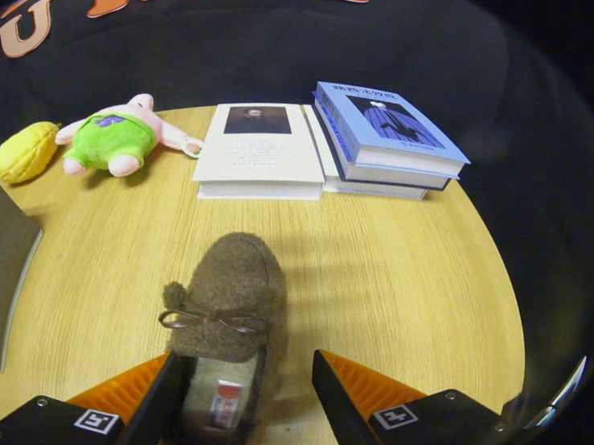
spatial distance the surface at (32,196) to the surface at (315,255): 52.2 cm.
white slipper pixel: No white slipper in this image.
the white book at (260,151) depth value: 35.7 cm.
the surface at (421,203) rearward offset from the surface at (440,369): 16.2 cm.
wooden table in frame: Yes.
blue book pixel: (387,131)
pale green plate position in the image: Not in this picture.
